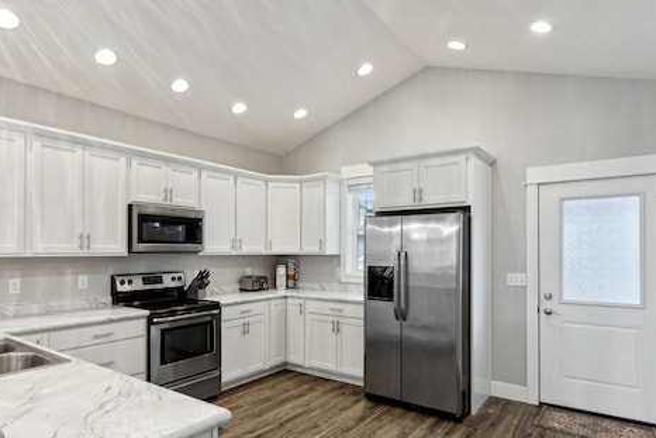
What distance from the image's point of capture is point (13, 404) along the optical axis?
4.36 feet

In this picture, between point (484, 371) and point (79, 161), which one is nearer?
point (79, 161)

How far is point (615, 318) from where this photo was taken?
3688mm

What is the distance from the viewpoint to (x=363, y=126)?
204 inches

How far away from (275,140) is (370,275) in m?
2.22

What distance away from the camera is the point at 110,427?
45.9 inches

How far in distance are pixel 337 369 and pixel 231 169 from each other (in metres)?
2.31

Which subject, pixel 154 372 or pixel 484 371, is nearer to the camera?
pixel 154 372

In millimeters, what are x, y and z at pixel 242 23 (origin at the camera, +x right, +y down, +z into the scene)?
(-648, -1468, 3427)

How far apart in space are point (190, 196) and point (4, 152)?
5.09 ft

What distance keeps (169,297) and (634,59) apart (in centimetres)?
417

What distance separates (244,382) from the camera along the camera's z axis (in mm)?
4386

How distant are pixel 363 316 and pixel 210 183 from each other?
199 centimetres

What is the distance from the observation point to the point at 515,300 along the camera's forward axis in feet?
13.6

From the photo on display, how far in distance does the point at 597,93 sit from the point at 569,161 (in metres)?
0.57

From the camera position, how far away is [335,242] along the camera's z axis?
5.10 m

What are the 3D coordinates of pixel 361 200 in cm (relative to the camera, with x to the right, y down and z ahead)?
(37, -20, 518)

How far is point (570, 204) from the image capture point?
154 inches

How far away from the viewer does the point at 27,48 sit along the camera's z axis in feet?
9.96

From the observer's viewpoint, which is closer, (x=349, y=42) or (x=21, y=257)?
(x=21, y=257)

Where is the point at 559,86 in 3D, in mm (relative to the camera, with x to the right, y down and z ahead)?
(1986, -1132, 4036)
